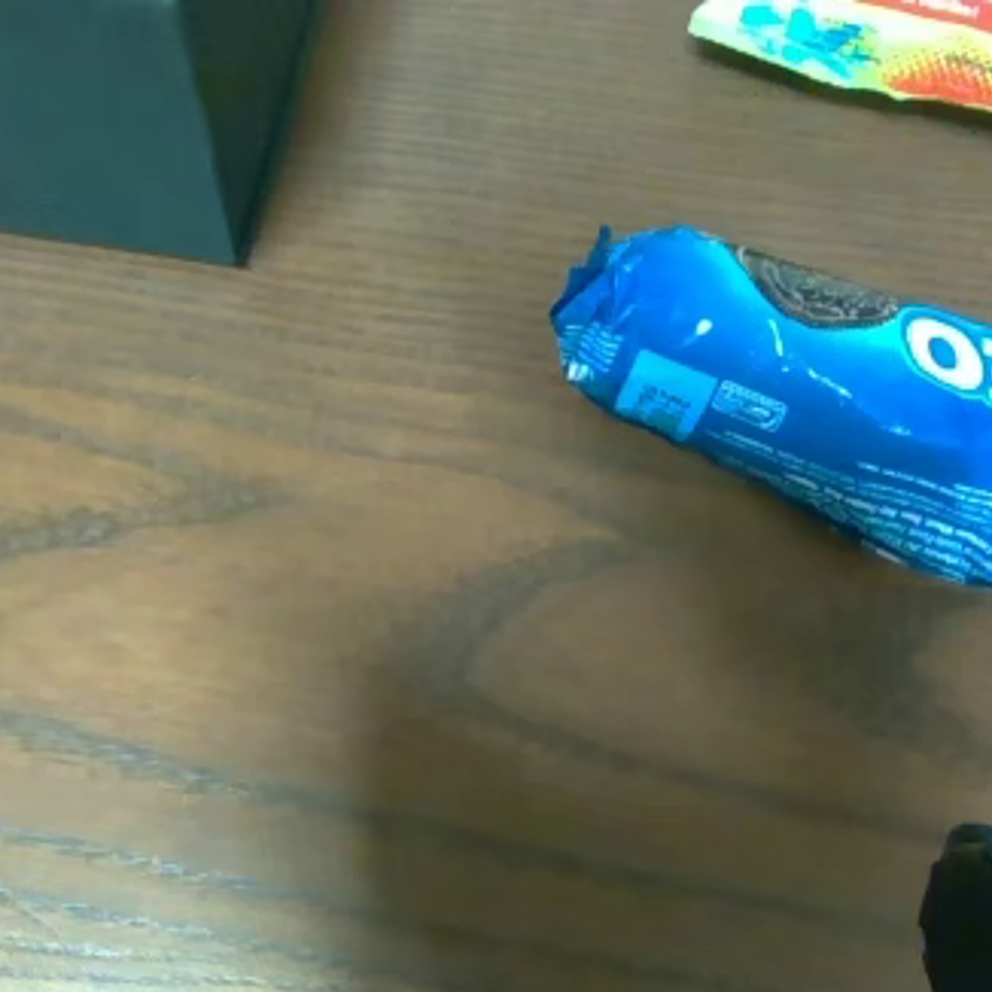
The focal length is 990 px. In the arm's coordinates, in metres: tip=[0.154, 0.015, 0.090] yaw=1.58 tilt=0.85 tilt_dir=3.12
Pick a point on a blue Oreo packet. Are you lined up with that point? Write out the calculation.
Blue Oreo packet: pixel (981, 457)
Going straight down, the gripper lands at: (420, 942)
Error right in the picture ≈ 0.107 m
Error up in the picture ≈ 0.087 m
Picture right, in the arm's axes = (cos(yaw), sin(yaw)) = (cos(1.58), sin(1.58)) = (-0.009, 1.000)
Picture up, in the arm's axes = (-sin(yaw), cos(yaw)) = (-1.000, -0.009)
Move = error right × picture right + error up × picture up = 0.107 × (-0.009, 1.000) + 0.087 × (-1.000, -0.009) = (-0.088, 0.106) m
Target = tip + move = (0.154, 0.015) + (-0.088, 0.106) = (0.066, 0.121) m
Distance to move = √((-0.088)² + 0.106²) = 0.138 m
Lined up (within 0.02 m)? 0.138 ≥ 0.02, so no
